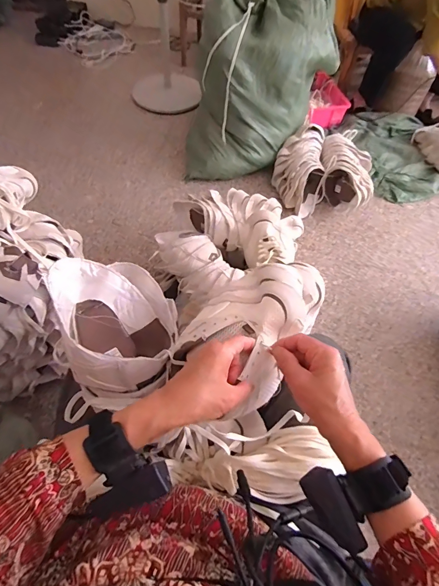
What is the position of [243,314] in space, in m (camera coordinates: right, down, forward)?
(0.032, 0.028, 0.439)

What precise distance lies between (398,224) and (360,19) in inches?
40.03

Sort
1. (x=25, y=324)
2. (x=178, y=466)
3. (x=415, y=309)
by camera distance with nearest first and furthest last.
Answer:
(x=178, y=466) → (x=25, y=324) → (x=415, y=309)

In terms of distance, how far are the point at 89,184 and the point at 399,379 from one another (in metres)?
1.294

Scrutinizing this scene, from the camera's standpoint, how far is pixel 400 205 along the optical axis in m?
1.389

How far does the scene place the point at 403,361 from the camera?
40.39 inches

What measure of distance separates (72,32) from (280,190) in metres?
1.552

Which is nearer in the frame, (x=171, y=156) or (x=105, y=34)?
(x=171, y=156)

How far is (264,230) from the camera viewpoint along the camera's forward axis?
3.015 feet

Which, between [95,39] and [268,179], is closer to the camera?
[268,179]

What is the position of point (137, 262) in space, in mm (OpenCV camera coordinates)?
(-284, -105, 1168)

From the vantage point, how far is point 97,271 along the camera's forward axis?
492mm

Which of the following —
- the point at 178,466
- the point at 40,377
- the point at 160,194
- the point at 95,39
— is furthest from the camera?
the point at 95,39

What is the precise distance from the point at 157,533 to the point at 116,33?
99.98 inches

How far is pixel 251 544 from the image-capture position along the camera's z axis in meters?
0.316

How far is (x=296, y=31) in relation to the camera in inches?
42.48

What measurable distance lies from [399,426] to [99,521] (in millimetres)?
846

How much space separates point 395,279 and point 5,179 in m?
1.174

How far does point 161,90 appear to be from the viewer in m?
1.686

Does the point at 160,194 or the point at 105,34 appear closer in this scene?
the point at 160,194

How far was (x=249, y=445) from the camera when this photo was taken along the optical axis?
1.600 feet

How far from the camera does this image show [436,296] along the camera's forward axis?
1165 mm

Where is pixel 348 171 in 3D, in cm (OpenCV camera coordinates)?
(48.9, -46.0, 127.5)
